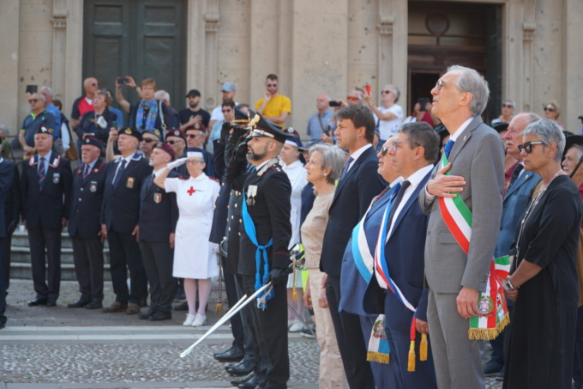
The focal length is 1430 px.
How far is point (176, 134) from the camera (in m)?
14.635
